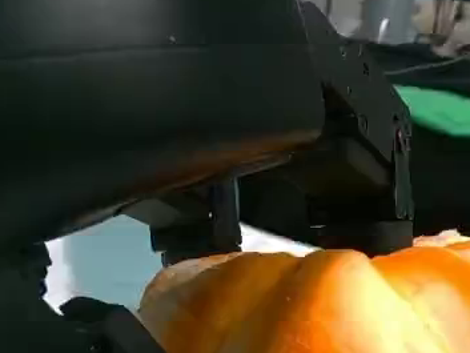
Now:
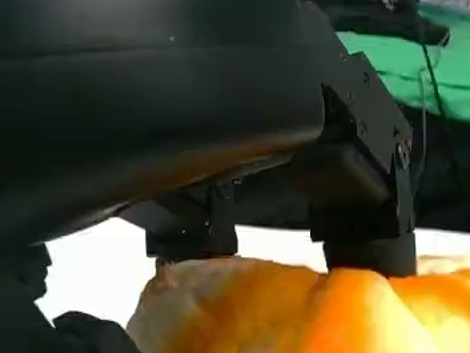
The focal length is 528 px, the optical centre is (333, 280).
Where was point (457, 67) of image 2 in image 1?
out of view
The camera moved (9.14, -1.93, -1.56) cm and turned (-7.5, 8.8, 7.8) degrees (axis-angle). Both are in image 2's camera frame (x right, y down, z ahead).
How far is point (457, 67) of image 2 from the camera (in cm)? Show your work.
Match in image 1: out of view, so can't triangulate
Estimated depth ~ 70.3 cm
